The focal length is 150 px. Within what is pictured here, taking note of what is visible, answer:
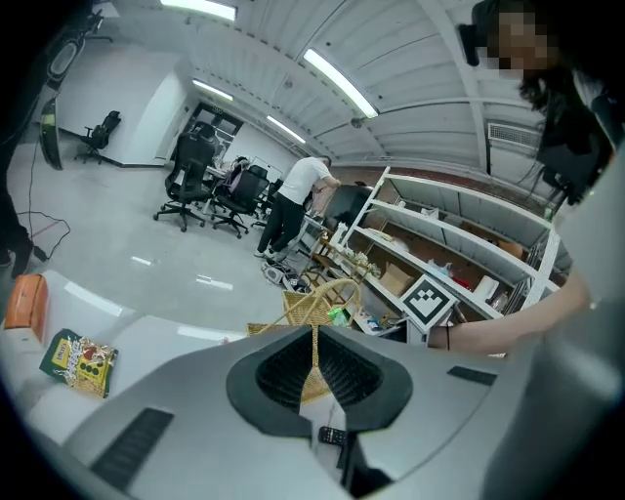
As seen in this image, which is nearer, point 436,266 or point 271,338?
point 271,338

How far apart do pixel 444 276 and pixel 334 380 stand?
4.462ft

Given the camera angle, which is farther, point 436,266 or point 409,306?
point 436,266

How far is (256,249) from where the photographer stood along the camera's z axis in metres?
2.08

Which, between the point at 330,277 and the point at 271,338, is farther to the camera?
the point at 330,277

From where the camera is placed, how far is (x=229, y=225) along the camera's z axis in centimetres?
229.2

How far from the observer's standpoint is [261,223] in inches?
120.23

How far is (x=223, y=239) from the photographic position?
174.7cm

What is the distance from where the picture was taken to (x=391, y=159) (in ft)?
7.81

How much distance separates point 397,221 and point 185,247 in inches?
101.45

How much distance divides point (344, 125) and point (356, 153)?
3.191 feet

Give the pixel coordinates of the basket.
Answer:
(292,311)

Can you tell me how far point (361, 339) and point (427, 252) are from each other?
2.10 m

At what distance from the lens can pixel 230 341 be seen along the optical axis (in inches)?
14.20

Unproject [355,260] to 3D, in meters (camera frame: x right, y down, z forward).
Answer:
(0.403, 0.075, 1.410)

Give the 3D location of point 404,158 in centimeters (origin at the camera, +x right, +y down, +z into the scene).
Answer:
(160.3, -167.8, 212.5)

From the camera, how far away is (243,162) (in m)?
2.33

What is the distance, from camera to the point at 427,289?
0.18 metres
